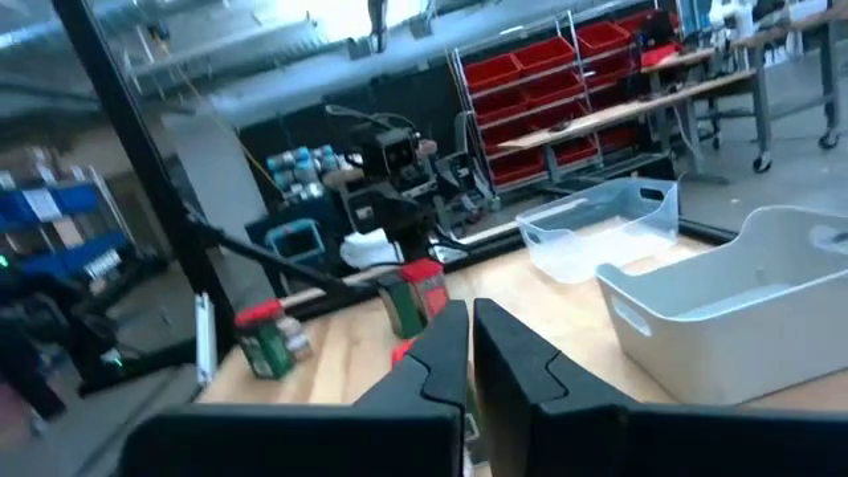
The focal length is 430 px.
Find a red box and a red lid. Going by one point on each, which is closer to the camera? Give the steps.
Red box: pixel (546, 54), depth ≈ 389.0 cm
Red lid: pixel (419, 270), depth ≈ 56.4 cm
Compare the depths: 56.4 < 389.0
Closer to the camera: red lid
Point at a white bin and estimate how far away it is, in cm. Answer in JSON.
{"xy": [729, 318], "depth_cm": 28.2}
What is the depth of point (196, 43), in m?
3.80
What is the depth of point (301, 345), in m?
0.60
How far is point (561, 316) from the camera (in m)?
0.50
